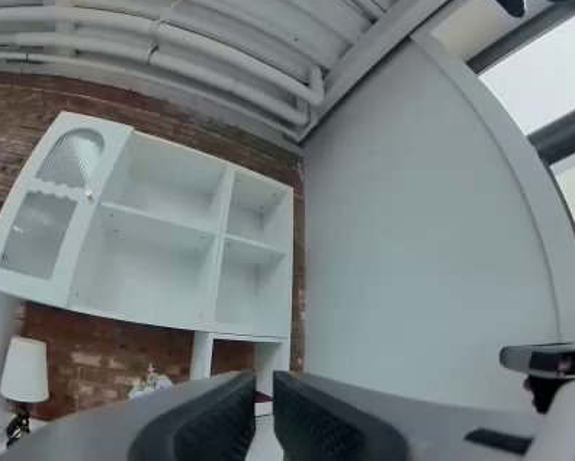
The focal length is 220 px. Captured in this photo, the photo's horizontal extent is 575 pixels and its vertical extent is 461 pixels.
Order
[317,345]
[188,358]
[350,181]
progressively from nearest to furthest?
[188,358], [317,345], [350,181]

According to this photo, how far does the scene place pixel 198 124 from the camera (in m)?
1.271

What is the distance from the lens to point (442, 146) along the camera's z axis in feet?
2.719

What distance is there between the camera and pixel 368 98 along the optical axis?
1290mm

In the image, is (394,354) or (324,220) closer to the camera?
(394,354)

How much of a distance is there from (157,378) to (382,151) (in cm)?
140.1

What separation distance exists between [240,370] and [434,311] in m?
0.828

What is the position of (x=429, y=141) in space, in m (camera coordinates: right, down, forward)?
(0.626, -0.402, 0.885)

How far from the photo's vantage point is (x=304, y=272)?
127.8cm

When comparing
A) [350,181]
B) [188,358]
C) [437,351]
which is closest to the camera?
[437,351]

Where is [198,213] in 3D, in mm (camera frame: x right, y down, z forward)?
(-407, -87, 958)

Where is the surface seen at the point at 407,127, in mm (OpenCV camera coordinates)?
(591, -516, 1002)

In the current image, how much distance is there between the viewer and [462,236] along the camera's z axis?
0.678 m

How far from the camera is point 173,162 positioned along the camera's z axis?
0.824 m

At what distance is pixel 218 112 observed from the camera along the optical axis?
4.558 feet

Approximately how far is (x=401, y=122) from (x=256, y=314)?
118.1 centimetres

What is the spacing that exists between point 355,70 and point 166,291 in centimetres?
160.6

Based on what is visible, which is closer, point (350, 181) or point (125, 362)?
point (125, 362)

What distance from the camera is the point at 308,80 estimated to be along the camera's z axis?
4.797 feet

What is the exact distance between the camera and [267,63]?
1359 mm

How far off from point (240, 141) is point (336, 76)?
0.785 meters

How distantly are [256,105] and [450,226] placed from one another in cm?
126.9

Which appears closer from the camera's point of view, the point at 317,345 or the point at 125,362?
the point at 125,362
